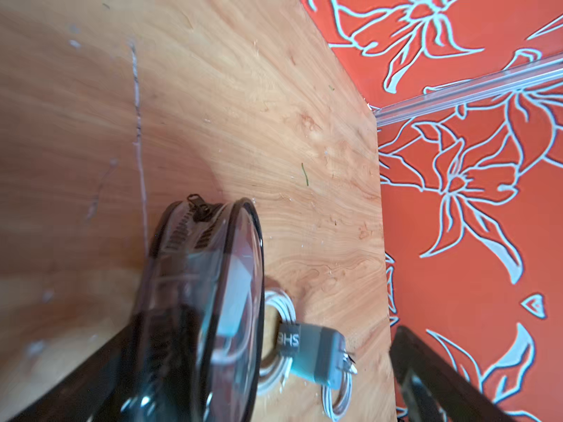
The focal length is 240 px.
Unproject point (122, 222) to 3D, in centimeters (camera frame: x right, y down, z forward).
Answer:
(-8.2, 0.5, 11.8)

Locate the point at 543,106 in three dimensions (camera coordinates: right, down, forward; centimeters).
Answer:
(54.1, -20.4, 50.8)

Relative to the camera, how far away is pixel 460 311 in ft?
1.841

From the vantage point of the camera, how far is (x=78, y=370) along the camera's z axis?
64mm

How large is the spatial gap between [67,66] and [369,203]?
1.614 ft

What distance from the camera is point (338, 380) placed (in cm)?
21.0

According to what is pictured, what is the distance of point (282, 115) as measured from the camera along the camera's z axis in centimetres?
25.2

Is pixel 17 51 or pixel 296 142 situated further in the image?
pixel 296 142

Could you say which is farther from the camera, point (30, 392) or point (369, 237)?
point (369, 237)

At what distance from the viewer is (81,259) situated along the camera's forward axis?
4.06 inches

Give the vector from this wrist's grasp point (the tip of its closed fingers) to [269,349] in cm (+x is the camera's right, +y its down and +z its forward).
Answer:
(-0.7, 6.3, 11.0)

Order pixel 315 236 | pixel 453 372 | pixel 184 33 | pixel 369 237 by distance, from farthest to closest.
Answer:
pixel 369 237 > pixel 315 236 > pixel 184 33 > pixel 453 372

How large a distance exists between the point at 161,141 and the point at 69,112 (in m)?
0.043

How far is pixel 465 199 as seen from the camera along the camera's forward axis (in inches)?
22.44

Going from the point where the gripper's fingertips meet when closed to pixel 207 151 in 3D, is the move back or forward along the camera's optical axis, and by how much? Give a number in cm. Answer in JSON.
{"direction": "forward", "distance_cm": 6.9}

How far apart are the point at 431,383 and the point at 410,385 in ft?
0.038

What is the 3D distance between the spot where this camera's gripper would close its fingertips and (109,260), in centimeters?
8.5

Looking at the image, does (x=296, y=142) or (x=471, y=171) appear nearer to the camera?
(x=296, y=142)

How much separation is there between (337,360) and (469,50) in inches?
22.51

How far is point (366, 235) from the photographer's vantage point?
0.467 m

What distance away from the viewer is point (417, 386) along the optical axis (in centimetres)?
8.0

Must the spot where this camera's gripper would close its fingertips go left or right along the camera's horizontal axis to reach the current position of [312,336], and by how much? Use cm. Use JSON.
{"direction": "right", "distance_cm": 3.2}

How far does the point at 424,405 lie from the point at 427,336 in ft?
2.100

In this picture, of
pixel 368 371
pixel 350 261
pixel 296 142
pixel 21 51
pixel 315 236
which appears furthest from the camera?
pixel 368 371

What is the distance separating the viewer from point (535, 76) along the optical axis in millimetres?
505

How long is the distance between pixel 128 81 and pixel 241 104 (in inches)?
3.62

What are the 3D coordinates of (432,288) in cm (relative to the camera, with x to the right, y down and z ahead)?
(36.4, 17.6, 59.5)
